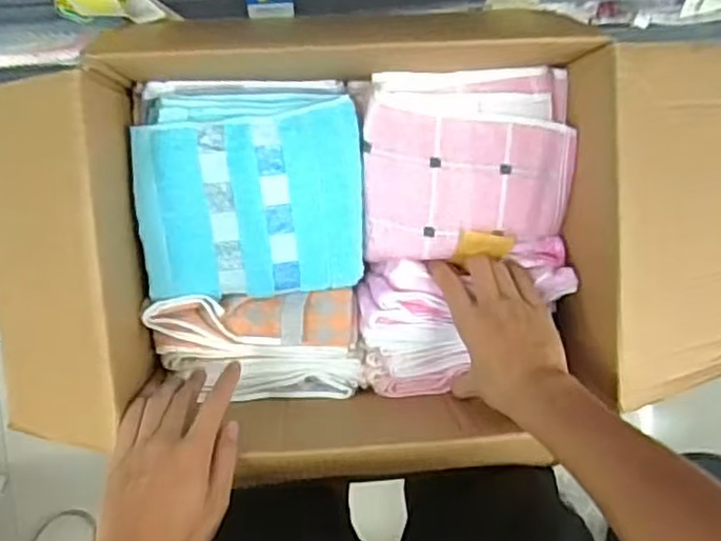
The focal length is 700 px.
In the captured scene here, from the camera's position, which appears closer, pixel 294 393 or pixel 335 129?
pixel 335 129

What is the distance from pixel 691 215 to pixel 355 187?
289 mm

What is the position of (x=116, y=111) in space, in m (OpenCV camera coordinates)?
(-0.203, -0.133, 0.586)

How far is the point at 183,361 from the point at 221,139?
0.204m

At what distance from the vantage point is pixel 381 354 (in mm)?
665

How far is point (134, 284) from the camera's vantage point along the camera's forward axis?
603 millimetres

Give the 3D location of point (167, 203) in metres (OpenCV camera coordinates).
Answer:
(-0.166, -0.058, 0.606)

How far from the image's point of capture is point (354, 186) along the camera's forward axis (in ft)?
2.059

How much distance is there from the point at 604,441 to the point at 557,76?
32.7 cm

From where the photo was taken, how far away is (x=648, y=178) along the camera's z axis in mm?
564

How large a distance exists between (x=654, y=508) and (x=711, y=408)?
3.864 ft

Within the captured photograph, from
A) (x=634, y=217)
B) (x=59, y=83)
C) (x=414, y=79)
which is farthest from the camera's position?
(x=414, y=79)

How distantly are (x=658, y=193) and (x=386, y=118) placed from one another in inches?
9.27

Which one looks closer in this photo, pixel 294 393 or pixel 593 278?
pixel 593 278

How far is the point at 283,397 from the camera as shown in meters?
0.683

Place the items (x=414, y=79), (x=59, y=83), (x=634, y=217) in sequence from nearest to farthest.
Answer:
1. (x=59, y=83)
2. (x=634, y=217)
3. (x=414, y=79)

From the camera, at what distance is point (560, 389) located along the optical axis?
1.716ft

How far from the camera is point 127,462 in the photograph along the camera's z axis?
50.9 centimetres

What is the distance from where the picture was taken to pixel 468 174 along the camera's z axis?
645mm

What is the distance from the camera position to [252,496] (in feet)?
2.018

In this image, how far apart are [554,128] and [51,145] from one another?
1.362ft

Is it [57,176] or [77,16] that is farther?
[77,16]

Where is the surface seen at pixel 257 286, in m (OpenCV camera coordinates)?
(-0.094, 0.015, 0.636)
